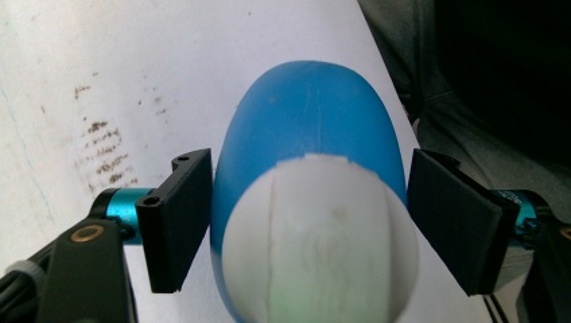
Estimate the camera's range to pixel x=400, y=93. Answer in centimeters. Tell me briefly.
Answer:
Pixel x=400, y=93 appears at a camera distance of 40.6cm.
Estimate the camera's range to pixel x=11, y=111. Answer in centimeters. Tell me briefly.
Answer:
Pixel x=11, y=111 appears at a camera distance of 24.2cm.
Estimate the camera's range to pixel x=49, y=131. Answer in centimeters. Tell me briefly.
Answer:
Pixel x=49, y=131 appears at a camera distance of 24.2cm.
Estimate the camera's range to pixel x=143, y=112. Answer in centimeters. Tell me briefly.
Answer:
Pixel x=143, y=112 appears at a camera distance of 24.4cm.
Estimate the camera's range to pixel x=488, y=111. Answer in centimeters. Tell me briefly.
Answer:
Pixel x=488, y=111 appears at a camera distance of 33.3cm.
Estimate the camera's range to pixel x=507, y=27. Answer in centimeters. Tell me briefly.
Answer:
Pixel x=507, y=27 appears at a camera distance of 26.4cm.
